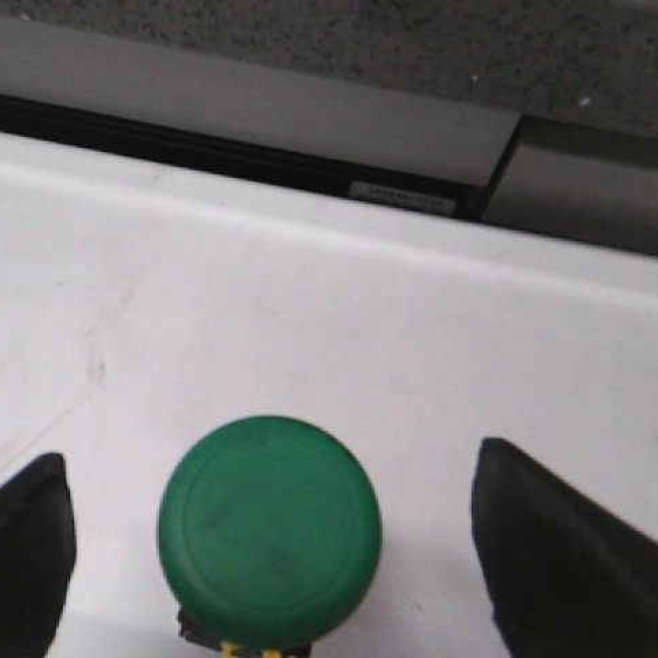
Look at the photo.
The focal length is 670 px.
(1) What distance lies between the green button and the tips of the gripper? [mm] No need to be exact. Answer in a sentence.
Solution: It measures 5 mm.
